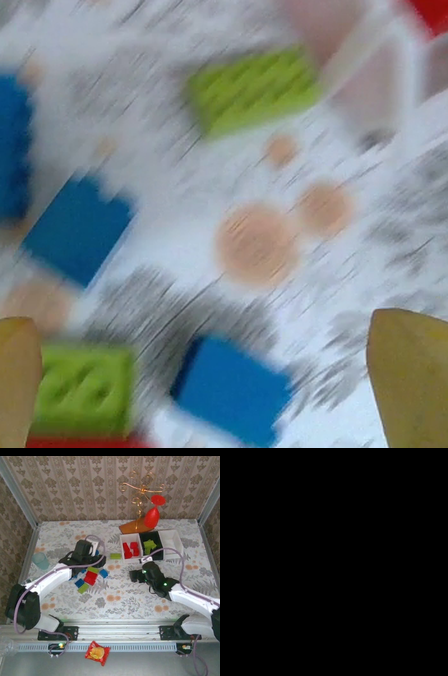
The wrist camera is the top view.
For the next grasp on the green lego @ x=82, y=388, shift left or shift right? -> left
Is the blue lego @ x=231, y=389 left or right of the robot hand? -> right
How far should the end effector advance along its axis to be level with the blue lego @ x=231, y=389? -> 6.4 centimeters
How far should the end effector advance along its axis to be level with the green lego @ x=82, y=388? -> 7.1 centimeters
